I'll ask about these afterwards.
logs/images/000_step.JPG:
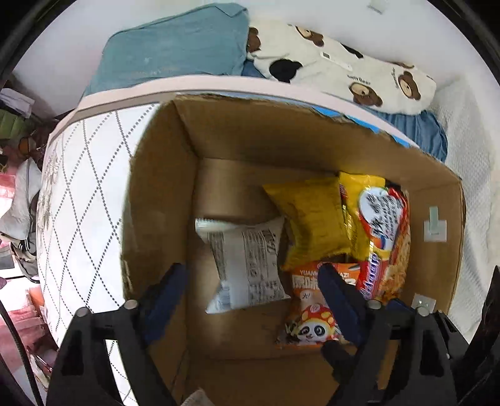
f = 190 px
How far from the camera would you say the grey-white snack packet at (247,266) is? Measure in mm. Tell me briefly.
Roughly 153 millimeters from the viewpoint.
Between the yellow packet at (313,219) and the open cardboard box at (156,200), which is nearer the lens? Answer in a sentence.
The open cardboard box is closer.
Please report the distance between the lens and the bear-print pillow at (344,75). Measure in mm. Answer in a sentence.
The depth is 579 millimeters.
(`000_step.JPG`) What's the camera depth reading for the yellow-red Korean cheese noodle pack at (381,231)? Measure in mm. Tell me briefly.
Roughly 172 millimeters from the viewpoint.
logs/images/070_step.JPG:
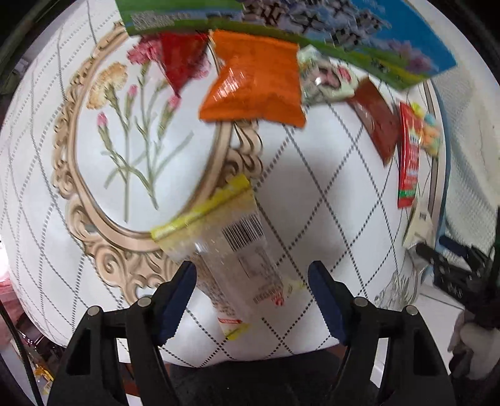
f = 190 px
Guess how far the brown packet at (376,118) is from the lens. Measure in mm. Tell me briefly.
About 170 millimeters.
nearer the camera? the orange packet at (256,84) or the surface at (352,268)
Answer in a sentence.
The closer one is the orange packet at (256,84).
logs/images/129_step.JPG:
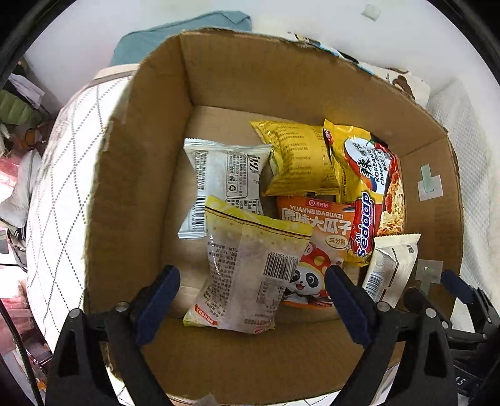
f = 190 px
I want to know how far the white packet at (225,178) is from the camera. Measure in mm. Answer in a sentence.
The depth is 151 millimeters.
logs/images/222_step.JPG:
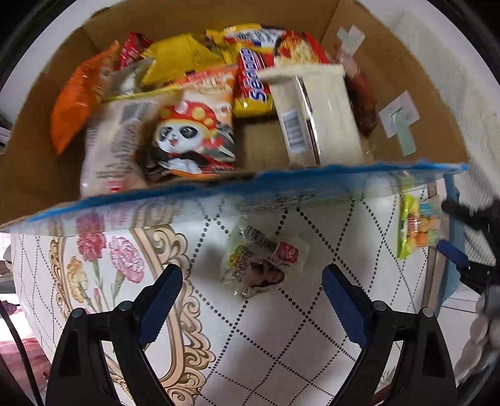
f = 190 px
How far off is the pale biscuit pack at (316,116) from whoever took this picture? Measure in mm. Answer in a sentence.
It's roughly 119 millimeters from the lens.
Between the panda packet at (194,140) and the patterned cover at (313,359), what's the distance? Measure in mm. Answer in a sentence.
I'd say 233 millimeters.
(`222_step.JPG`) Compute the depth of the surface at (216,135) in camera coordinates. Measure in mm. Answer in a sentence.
It's roughly 136 millimeters from the lens.
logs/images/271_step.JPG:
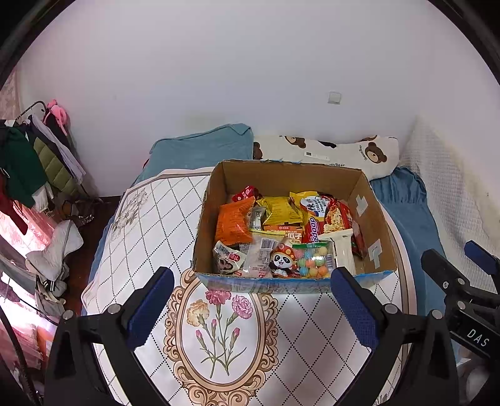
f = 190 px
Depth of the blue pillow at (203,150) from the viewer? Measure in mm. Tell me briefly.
Estimated at 1096 millimeters.
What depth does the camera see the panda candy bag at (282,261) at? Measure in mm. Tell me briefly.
336 millimeters from the camera.
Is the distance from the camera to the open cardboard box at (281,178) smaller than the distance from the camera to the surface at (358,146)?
Yes
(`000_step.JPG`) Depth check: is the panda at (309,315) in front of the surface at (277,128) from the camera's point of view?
No
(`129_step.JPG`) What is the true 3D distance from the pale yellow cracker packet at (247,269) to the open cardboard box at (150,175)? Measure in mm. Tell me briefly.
Best guess: 101 millimeters.
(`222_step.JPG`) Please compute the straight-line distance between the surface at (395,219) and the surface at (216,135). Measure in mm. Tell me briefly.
About 193 millimeters, straight-line.
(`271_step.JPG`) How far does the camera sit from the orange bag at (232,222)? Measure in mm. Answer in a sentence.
It's 328 millimeters away.
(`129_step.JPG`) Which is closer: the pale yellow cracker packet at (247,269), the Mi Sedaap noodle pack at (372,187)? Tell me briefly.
Going with the pale yellow cracker packet.
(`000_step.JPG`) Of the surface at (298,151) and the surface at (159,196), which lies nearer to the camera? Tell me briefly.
Closer: the surface at (159,196)
